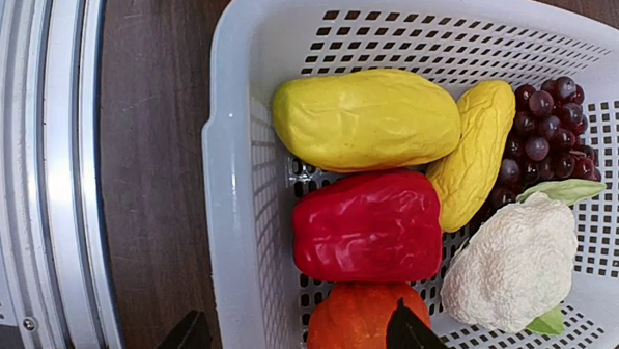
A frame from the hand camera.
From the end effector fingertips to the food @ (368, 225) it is 0.093 m.
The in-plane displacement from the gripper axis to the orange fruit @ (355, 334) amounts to 0.032 m right and 0.076 m down.
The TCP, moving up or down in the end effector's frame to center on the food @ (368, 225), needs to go 0.024 m down.
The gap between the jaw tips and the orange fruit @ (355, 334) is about 0.096 m.
